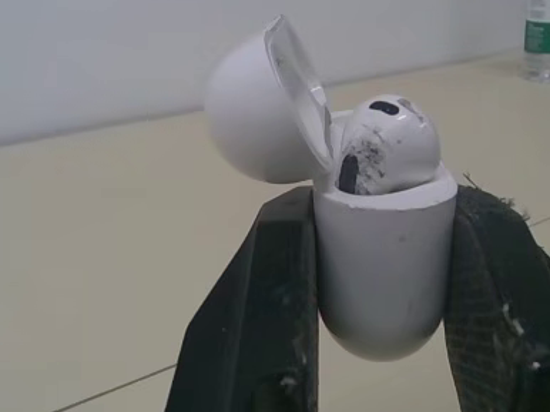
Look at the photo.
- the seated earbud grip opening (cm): 1.4
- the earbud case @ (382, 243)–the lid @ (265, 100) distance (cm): 2.4
